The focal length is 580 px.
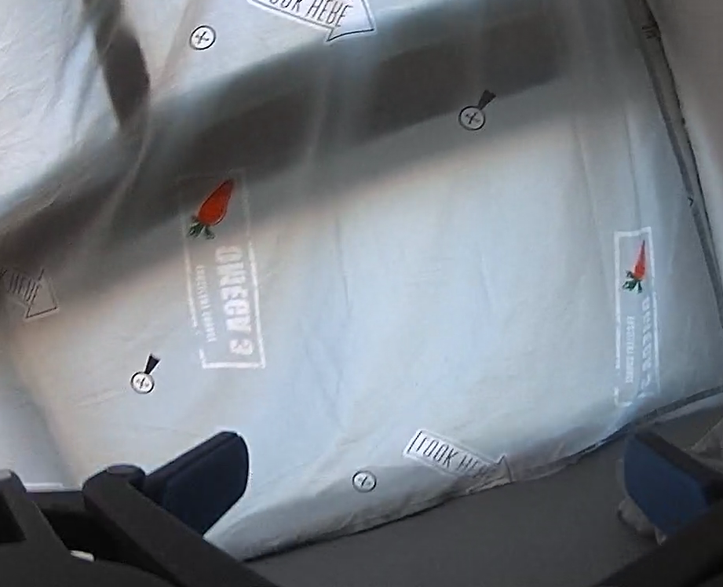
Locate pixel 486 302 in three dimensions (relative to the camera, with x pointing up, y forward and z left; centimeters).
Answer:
(-1.0, 64.3, -13.9)

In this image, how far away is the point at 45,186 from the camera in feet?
2.072

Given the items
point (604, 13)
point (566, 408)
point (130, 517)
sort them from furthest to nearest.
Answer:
point (566, 408)
point (604, 13)
point (130, 517)

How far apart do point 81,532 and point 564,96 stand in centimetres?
62.9

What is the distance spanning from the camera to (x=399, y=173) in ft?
2.016

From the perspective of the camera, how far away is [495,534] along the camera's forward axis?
1.939 ft

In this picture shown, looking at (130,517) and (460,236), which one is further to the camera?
(460,236)

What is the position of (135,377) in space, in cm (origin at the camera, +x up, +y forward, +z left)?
(-10.1, 67.3, 27.8)

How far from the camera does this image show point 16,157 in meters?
0.629

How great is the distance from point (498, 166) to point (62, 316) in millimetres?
545

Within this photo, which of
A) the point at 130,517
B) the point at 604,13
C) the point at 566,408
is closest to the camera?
the point at 130,517

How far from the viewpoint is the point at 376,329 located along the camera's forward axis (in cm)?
65.2

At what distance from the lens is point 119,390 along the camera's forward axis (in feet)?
2.223

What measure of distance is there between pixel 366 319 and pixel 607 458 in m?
0.336

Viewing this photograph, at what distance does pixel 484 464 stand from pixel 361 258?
0.966ft

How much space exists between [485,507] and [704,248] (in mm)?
414

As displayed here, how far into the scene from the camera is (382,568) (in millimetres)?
605

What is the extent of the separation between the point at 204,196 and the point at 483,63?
0.335 meters

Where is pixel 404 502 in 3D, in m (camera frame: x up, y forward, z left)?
(-0.262, 0.701, -0.049)

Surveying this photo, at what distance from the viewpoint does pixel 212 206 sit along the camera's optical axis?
0.627m

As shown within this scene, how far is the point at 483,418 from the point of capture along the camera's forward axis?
67.7 centimetres

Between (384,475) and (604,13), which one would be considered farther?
(384,475)

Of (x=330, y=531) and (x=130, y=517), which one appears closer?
(x=130, y=517)
